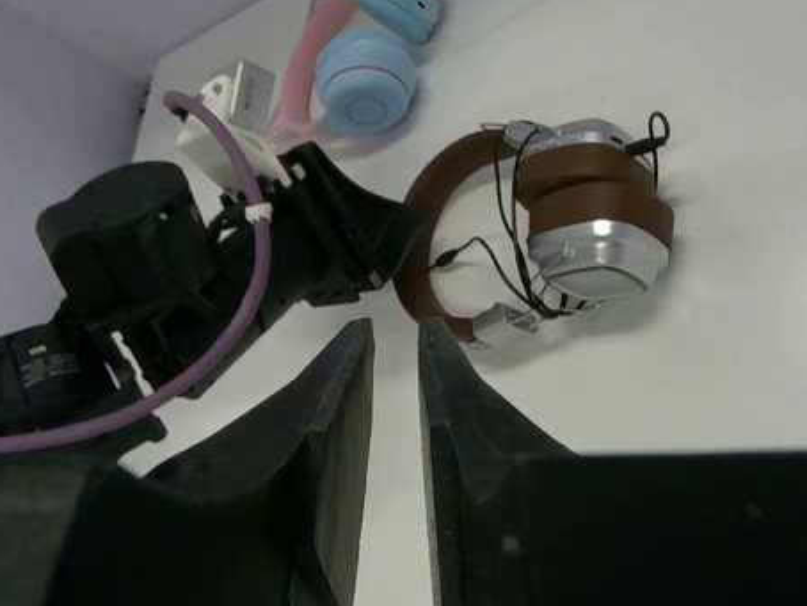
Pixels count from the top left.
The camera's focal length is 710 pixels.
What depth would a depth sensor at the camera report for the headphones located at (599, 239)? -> Along the camera's viewing axis, the headphones located at (599, 239) are 359 mm out.
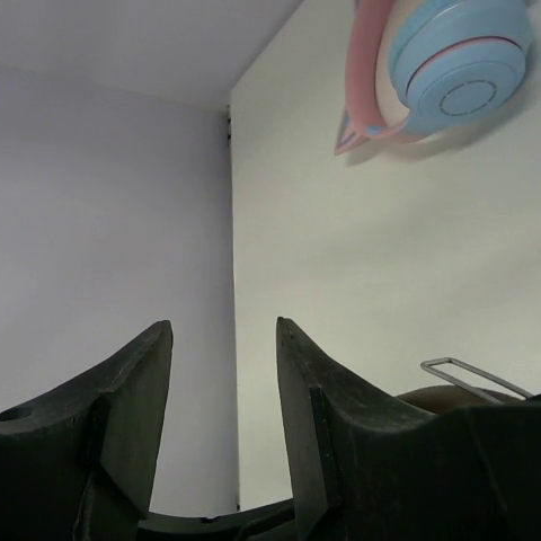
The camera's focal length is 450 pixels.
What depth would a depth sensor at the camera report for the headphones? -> Along the camera's viewing axis, the headphones are 256 mm out.
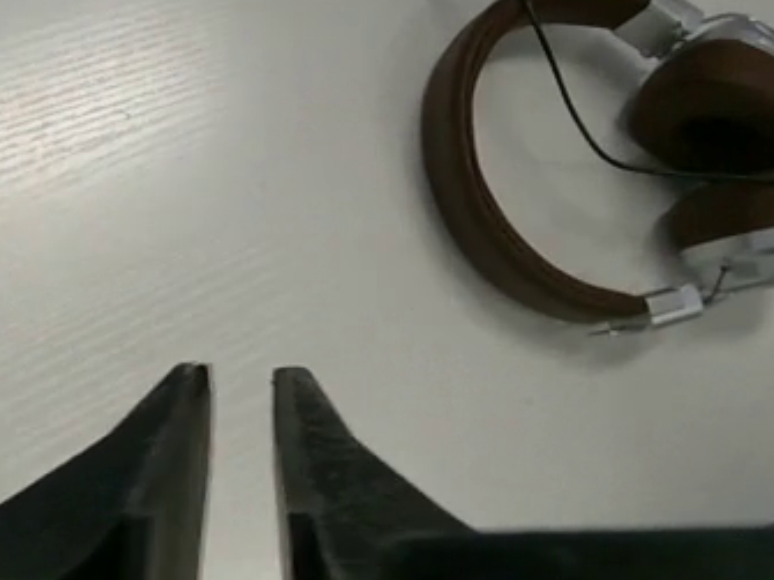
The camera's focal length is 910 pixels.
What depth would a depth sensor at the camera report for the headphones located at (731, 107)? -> Along the camera's viewing axis, the headphones are 377 mm out.
